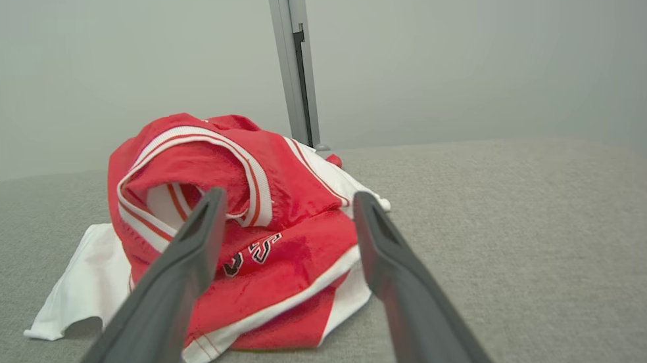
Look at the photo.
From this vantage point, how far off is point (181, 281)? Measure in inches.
2.8 in
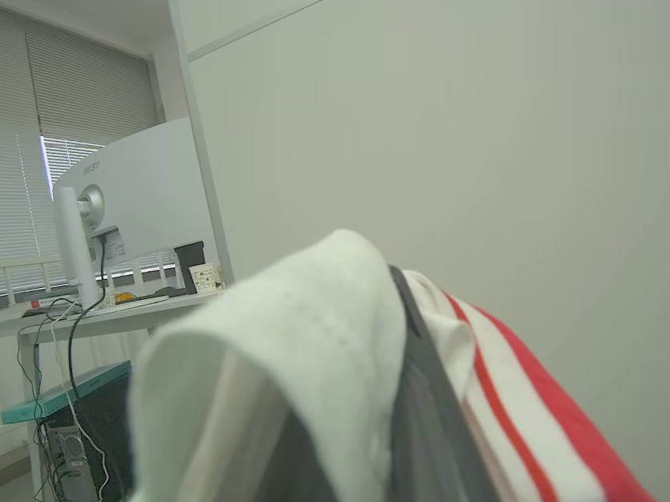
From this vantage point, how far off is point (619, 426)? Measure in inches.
17.8 in
